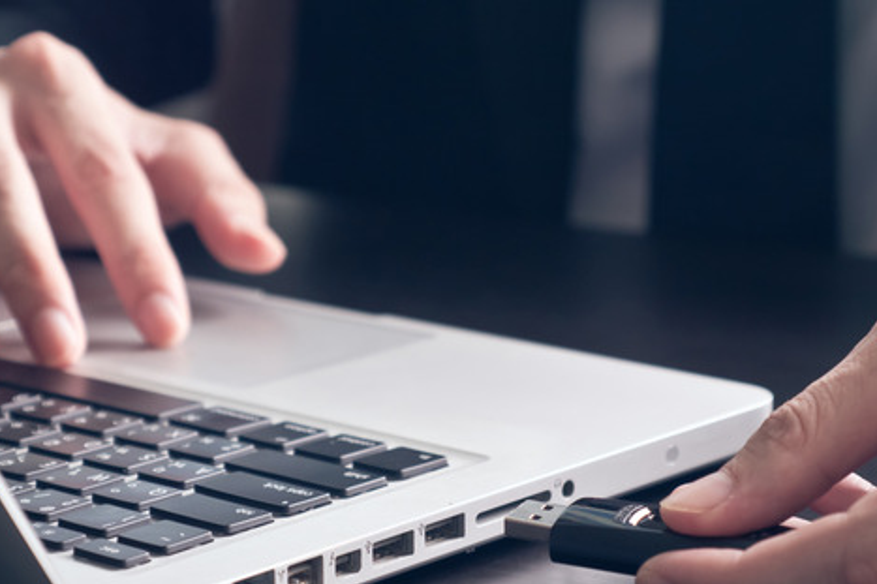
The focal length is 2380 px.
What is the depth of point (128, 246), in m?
0.770
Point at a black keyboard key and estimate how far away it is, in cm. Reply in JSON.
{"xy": [77, 387], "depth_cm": 68.1}
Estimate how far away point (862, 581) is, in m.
0.498
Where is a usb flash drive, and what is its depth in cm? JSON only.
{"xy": [609, 532], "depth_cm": 53.2}
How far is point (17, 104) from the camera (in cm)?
83.5
